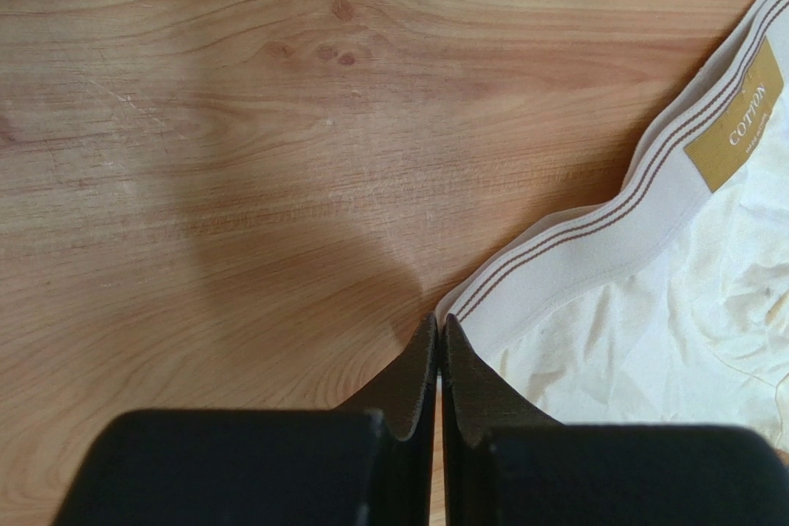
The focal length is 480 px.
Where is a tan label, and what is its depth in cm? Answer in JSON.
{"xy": [722, 146], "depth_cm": 17.5}
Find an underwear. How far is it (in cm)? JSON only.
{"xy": [677, 306], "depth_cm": 20.9}
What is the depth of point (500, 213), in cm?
15.8
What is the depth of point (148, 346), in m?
0.128
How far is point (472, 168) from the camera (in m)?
0.148
